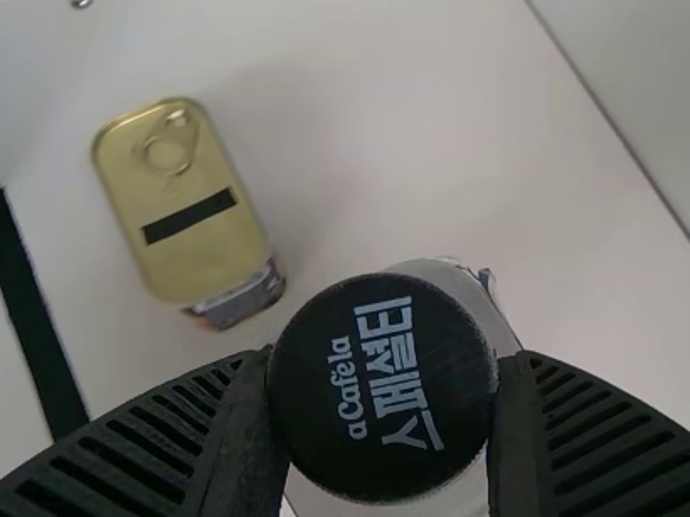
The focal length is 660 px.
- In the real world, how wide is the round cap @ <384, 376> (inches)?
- To grasp the round cap @ <384, 376>, the gripper must open about 1.4 inches.
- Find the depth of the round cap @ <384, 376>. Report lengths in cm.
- The round cap @ <384, 376> lies at roughly 10.7 centimeters from the camera.
